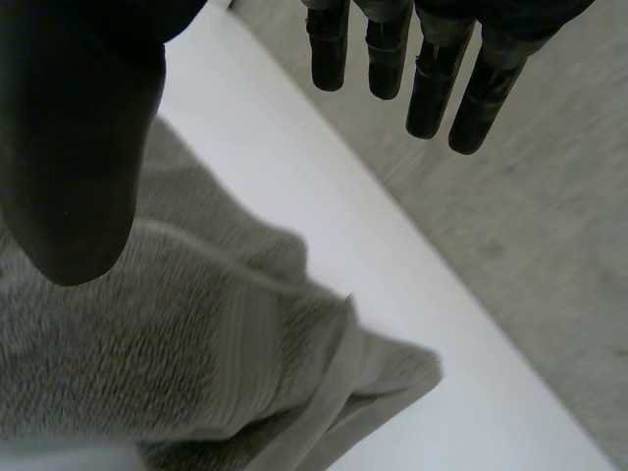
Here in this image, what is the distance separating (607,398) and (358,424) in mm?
434

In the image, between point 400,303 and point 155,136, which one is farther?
point 400,303

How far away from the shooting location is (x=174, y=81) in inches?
20.40

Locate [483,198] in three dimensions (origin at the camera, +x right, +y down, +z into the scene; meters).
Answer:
(0.265, -0.051, 0.590)

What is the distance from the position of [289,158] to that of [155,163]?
26.4cm

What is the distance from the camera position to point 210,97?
539 millimetres

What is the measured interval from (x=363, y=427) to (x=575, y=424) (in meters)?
0.423

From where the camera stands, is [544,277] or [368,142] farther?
[368,142]

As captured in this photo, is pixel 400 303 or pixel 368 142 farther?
pixel 368 142

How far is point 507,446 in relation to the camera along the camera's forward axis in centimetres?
40.5

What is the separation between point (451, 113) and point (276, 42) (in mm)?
422

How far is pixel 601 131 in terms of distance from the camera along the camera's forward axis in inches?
19.57

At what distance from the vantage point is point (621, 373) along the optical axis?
50.2 centimetres

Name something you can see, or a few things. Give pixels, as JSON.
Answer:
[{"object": "towel", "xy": [197, 343]}]

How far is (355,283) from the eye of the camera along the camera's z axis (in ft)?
1.538

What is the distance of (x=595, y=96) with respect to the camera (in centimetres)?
49.9

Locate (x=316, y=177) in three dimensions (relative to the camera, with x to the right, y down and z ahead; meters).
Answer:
(0.009, -0.080, 0.563)

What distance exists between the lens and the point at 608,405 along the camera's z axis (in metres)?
0.511
